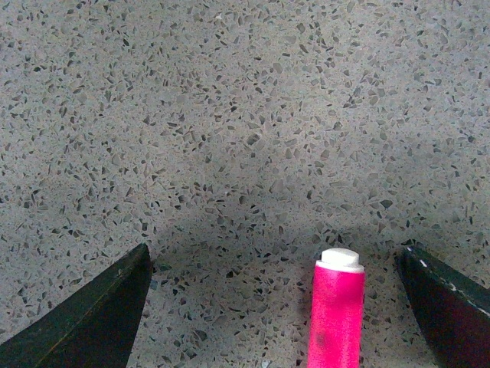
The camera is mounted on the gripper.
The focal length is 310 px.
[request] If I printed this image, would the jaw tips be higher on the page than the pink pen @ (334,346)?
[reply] yes
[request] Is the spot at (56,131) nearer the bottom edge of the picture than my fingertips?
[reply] no
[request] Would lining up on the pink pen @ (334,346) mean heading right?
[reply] yes
